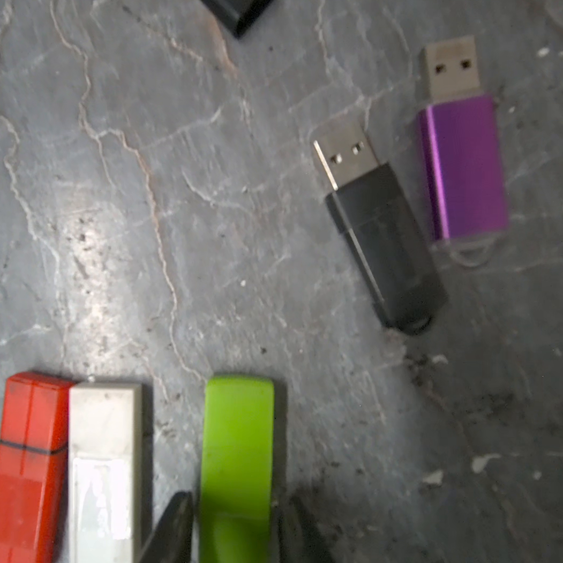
The width across the black drive at (385, 245) works out to 0.017 m.
The overall length of the black drive at (385, 245) works out to 0.054 m.
Straight-line distance, the green drive at (237, 428) to the black drive at (385, 245): 0.057 m.
